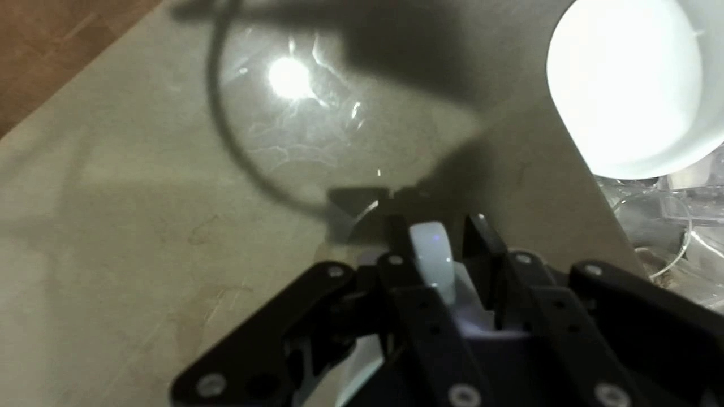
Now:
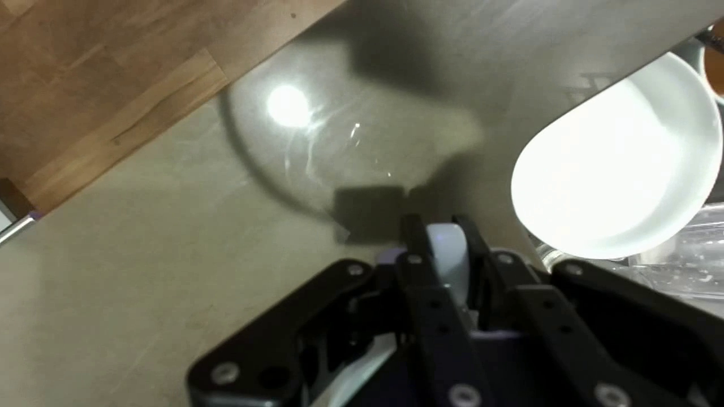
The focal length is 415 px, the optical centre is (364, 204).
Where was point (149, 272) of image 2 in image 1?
[143, 180]
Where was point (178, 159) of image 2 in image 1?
[167, 43]
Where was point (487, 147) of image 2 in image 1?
[519, 16]
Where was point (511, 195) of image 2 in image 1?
[546, 75]
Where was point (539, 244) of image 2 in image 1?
hidden
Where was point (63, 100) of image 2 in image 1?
[60, 73]
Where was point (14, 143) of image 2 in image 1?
[14, 120]
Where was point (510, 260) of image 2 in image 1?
on the gripper
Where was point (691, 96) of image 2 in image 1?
out of view
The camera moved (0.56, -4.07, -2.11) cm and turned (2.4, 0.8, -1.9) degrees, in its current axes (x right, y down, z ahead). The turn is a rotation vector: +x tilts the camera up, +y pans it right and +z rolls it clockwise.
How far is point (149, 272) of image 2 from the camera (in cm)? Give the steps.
Same point in image 1: (143, 180)
Lens distortion: small
With the camera's turn undone = (143, 180) rotated by (-2.4, -0.8, 1.9) degrees = (137, 190)
Shift in y = 190 - 272 = -82 px
Pixels from centre = 190 - 204 = -14 px
Depth = (focal length * move down - pixels from centre * move ahead) / shift = (415 * (-4.07) - (-14) * (-2.11)) / (-82) = (-1689.05 - 29.54) / (-82) = -1718.59 / (-82) = 21.0 cm
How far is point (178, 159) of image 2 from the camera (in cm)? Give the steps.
Same point in image 1: (167, 43)
Lens distortion: small
With the camera's turn undone = (167, 43) rotated by (-2.4, -0.8, 1.9) degrees = (168, 55)
Shift in y = 55 - 159 = -104 px
Pixels from centre = 55 - 204 = -149 px
Depth = (focal length * move down - pixels from centre * move ahead) / shift = (415 * (-4.07) - (-149) * (-2.11)) / (-104) = (-1689.05 - 314.39) / (-104) = -2003.44 / (-104) = 19.3 cm
